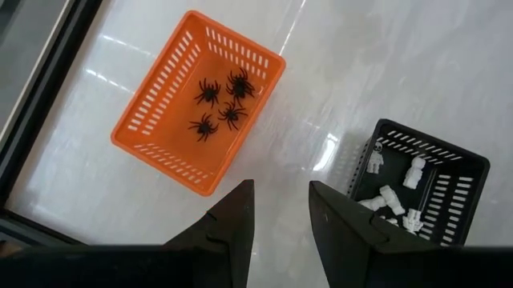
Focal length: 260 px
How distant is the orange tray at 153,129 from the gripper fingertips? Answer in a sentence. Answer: The fingertips are 23 centimeters from the orange tray at 153,129.
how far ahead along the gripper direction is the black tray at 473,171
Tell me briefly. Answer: Looks like 13 centimeters.
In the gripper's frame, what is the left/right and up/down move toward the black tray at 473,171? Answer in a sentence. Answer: In the tool frame, pointing the fingers straight at the black tray at 473,171 calls for a shift of 20 centimeters right and 5 centimeters down.
